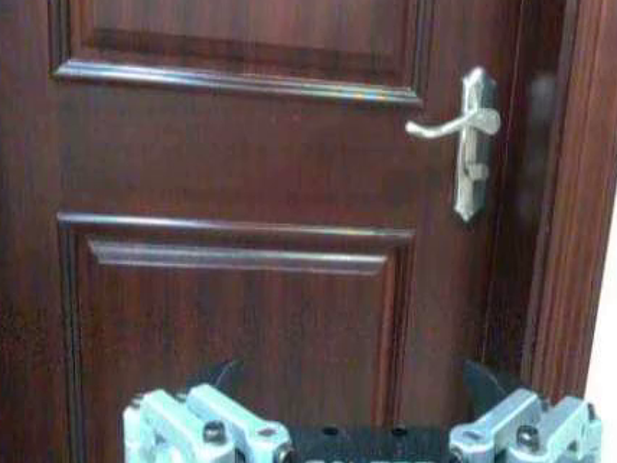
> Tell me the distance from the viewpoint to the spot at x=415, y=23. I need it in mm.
595 millimetres
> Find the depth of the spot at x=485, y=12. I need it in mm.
597 millimetres
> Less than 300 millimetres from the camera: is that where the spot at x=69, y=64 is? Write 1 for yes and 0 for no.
0
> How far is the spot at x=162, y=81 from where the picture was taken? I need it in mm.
589 millimetres
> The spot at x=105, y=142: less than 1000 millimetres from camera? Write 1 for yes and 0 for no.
1
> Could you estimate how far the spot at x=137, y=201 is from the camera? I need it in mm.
617 millimetres
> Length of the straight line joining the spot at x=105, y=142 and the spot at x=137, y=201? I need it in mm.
66 millimetres
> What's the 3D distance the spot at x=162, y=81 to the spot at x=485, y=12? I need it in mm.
417 millimetres
